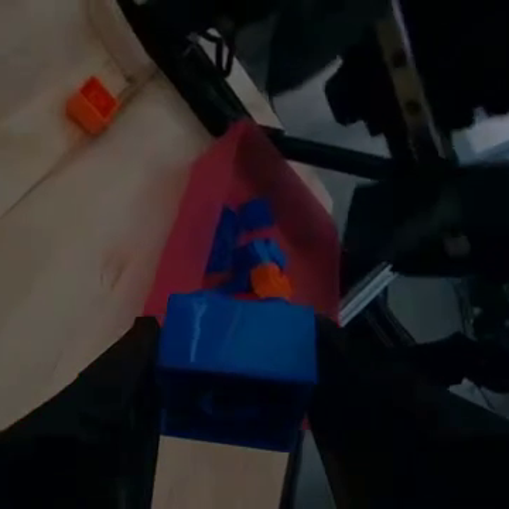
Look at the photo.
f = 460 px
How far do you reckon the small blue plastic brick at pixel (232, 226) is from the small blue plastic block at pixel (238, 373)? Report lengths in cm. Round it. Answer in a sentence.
The direct distance between the small blue plastic brick at pixel (232, 226) and the small blue plastic block at pixel (238, 373) works out to 37 cm.
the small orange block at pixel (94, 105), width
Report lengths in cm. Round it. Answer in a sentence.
The width of the small orange block at pixel (94, 105) is 3 cm.
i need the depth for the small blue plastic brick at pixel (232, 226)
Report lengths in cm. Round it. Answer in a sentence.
From the lens, the small blue plastic brick at pixel (232, 226) is about 45 cm away.
